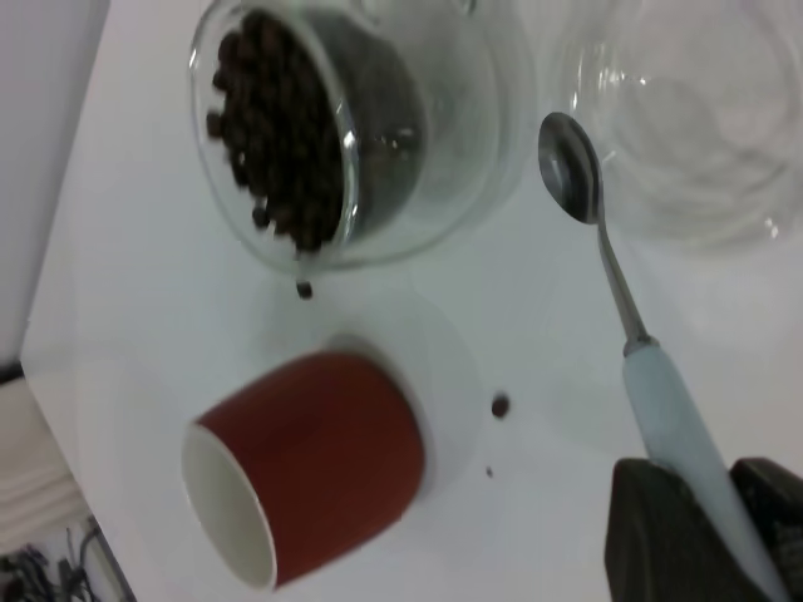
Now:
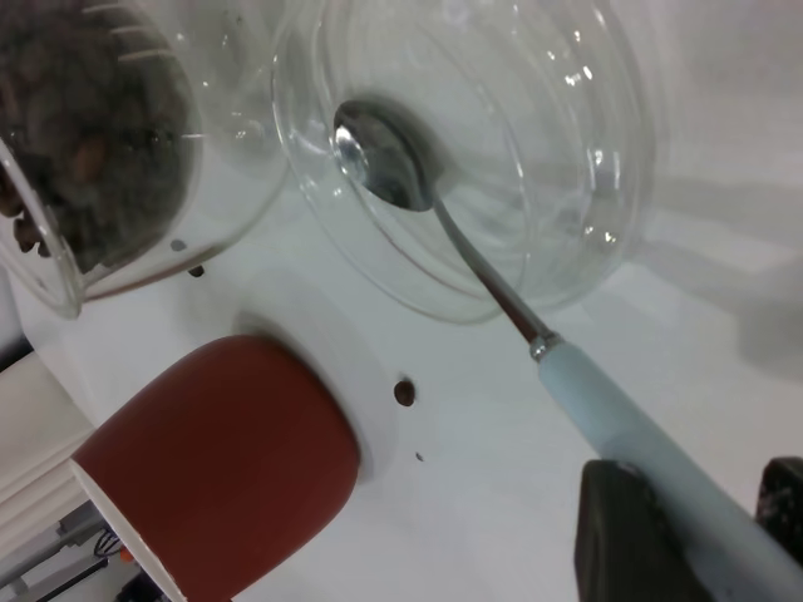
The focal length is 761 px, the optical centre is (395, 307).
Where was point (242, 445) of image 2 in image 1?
[345, 435]
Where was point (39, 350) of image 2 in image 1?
[30, 378]
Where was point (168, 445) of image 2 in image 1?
[288, 422]
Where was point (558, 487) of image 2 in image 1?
hidden
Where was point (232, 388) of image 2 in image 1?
[339, 387]
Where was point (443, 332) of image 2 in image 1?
[556, 353]
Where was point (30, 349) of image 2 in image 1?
[20, 374]
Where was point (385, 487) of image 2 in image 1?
[439, 504]
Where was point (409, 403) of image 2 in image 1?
[502, 414]
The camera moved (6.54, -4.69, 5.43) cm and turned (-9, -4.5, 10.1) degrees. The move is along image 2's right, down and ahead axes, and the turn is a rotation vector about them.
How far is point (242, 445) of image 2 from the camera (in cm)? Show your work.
Match in image 1: (345, 435)
Lens distortion: small
Without the rotation = (345, 435) rotated by (9, 4.5, -10.1) degrees = (417, 316)
Shift in x = 417 - 242 = 175 px
Pixels from centre = 417 - 395 = 22 px
Depth = (focal length · move right - pixels from centre · move ahead) / shift = (761 · 6.54 - 22 · 5.43) / 175 = (4976.94 - 119.46) / 175 = 4857.48 / 175 = 27.8 cm
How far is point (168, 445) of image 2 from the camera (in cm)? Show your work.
Match in image 1: (288, 422)
Lens distortion: small
Without the rotation = (288, 422) rotated by (9, 4.5, -10.1) degrees = (360, 313)
Shift in x = 360 - 168 = 192 px
Pixels from centre = 360 - 395 = -35 px
Depth = (focal length · move right - pixels from centre · move ahead) / shift = (761 · 6.54 - (-35) · 5.43) / 192 = (4976.94 - (-190.05)) / 192 = 5166.99 / 192 = 26.9 cm
